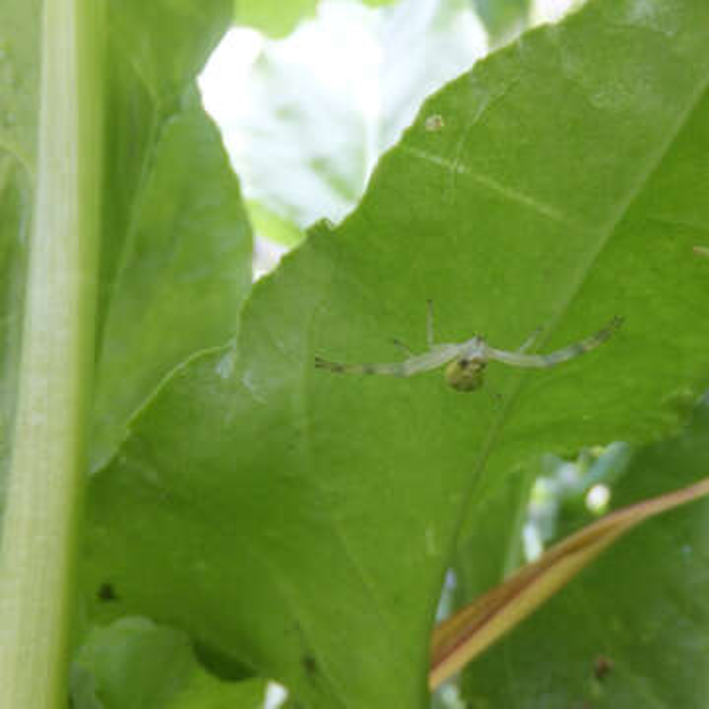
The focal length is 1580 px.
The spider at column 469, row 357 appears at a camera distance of 0.11 m.
